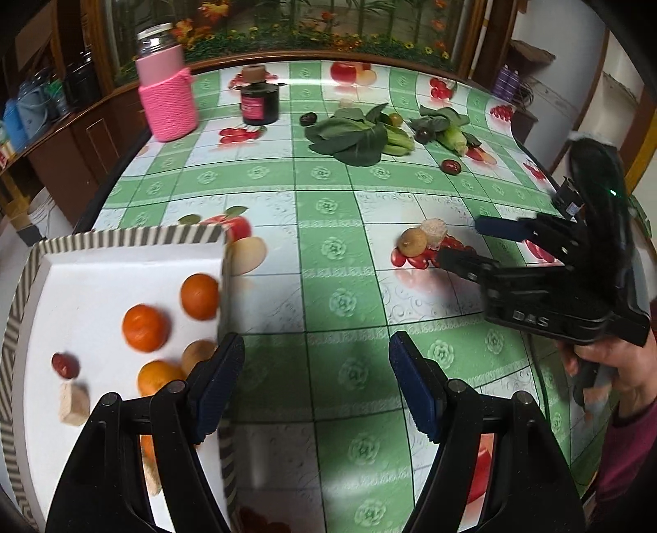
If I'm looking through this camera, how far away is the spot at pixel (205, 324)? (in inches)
~6.3 inches
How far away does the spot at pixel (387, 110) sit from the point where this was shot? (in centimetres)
~38.8 centimetres
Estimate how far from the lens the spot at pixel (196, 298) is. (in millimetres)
~143 millimetres
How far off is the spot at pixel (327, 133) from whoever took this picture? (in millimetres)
~286 millimetres
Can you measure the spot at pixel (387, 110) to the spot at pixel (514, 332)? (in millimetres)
~414 millimetres
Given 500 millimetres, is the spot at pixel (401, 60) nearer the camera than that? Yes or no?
No
